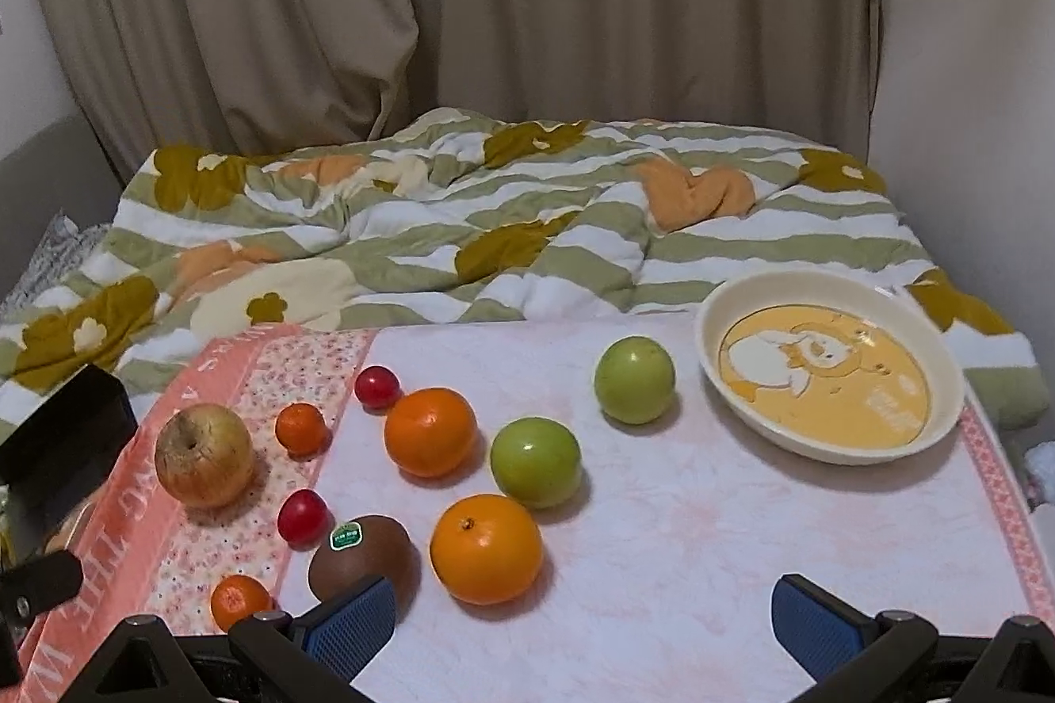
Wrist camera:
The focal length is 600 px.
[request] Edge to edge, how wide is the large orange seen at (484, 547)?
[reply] 5.6 cm.
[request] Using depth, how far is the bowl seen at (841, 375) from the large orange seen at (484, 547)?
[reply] 28.3 cm.
